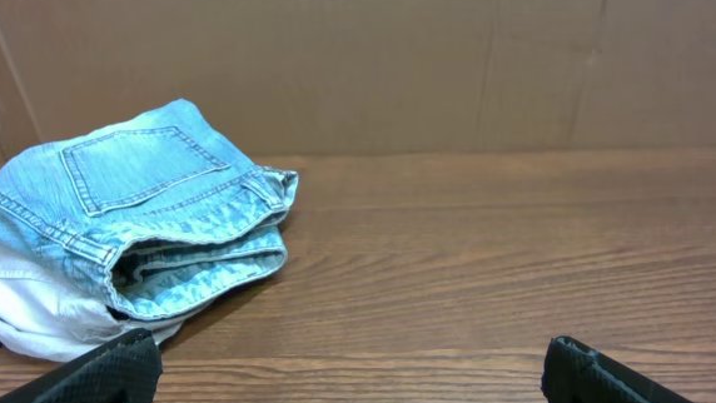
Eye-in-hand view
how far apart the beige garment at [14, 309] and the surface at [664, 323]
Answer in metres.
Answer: 0.499 m.
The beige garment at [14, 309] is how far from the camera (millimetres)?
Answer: 294 mm.
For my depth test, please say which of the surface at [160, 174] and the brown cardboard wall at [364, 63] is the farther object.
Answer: The brown cardboard wall at [364, 63].
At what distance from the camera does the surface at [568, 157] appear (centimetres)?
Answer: 60.8 cm.
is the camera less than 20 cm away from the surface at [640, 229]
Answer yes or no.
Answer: No.
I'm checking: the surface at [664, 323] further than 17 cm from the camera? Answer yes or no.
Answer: Yes.
